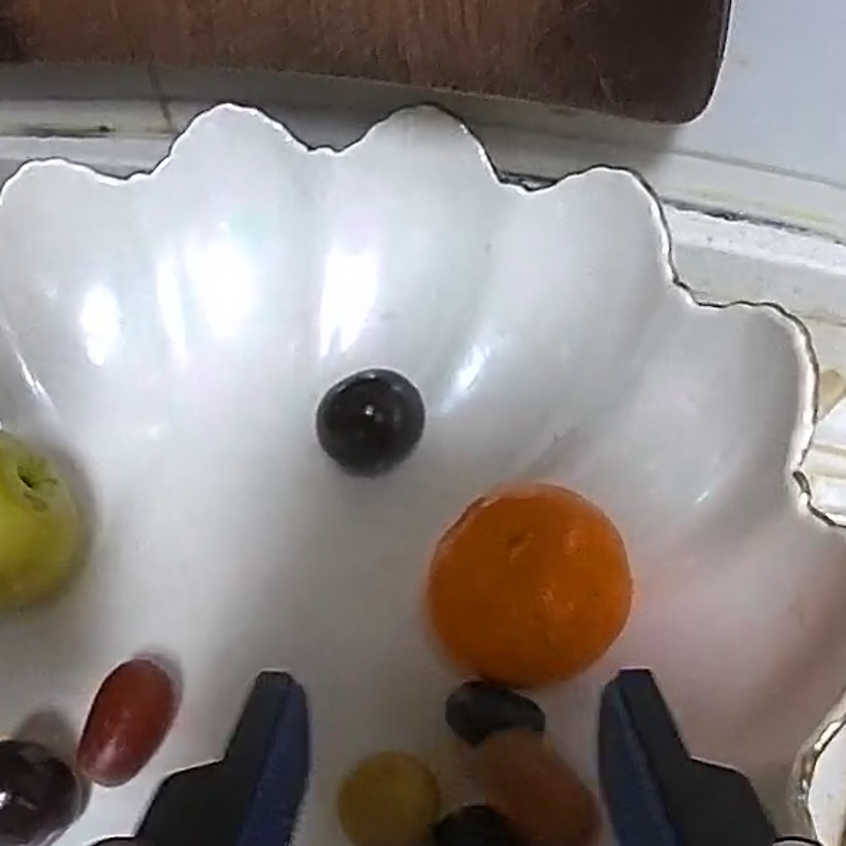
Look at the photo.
> Determine the physical width of the orange.
~1.8 in
> how far away is the glossy red oval fruit at 132,708 from the camera in this shot
~7.5 in
> The white scalloped bowl or the orange: which one is farther away from the camera?
the white scalloped bowl
